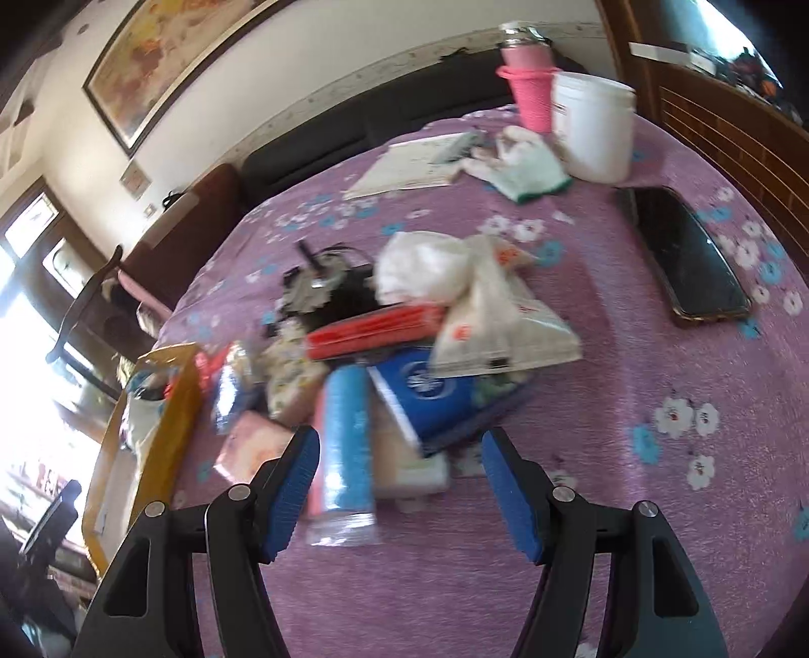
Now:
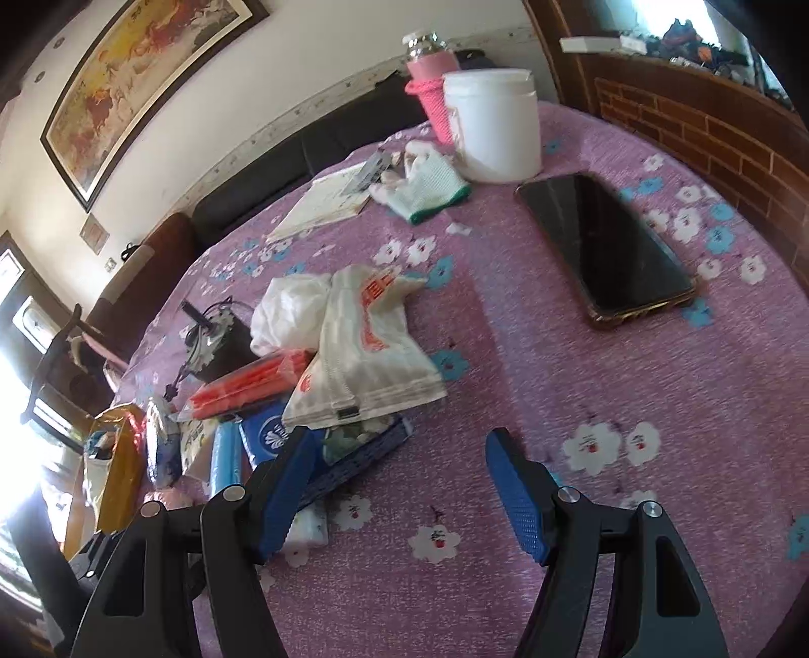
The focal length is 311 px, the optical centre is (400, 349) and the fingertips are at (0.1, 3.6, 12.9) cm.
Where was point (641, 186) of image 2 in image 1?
[714, 212]
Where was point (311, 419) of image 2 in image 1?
[463, 366]
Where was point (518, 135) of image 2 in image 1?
[616, 143]
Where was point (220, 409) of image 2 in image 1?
[344, 350]
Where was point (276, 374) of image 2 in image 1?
[416, 321]
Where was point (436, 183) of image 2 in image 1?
[540, 171]
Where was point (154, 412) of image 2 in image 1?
[239, 351]
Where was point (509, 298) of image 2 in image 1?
[612, 287]
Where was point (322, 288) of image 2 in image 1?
[462, 248]
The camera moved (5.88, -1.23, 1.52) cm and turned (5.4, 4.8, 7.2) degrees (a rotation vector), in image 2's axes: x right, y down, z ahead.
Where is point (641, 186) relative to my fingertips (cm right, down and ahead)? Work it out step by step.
Same point in image 1: (714, 212)
Lens distortion: too large to triangulate
Depth by eye ~ 15.7 cm
Right of the camera ~ 18.2 cm
Down from the camera ~ -12.3 cm
From the fingertips = (right, down, depth) - fingertips = (18.2, -12.3, 15.7) - (0.1, 3.6, 12.9) = (18.1, -15.9, 2.8) cm
Would the fingertips close on that exact spot? no
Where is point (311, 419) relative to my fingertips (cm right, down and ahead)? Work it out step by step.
Same point in image 1: (463, 366)
Lens distortion: small
With the camera's turn undone = (463, 366) rotated by (-5.4, -4.8, -7.2) degrees = (440, 389)
Disparity in x = 440 - 311 = 129 px
Pixels from centre = 440 - 400 = 40 px
Depth = (focal length * move right - pixels from centre * move ahead) / disparity = (311 * 5.88 - 40 * 1.52) / 129 = (1828.68 - 60.8) / 129 = 1767.88 / 129 = 13.7 cm
Right of the camera ~ -4.1 cm
Down from the camera ~ 3.2 cm
From the fingertips = (right, down, depth) - fingertips = (-4.1, 3.2, 13.7) - (0.1, 3.6, 12.9) = (-4.2, -0.4, 0.8) cm
Would the fingertips close on that exact spot? maybe
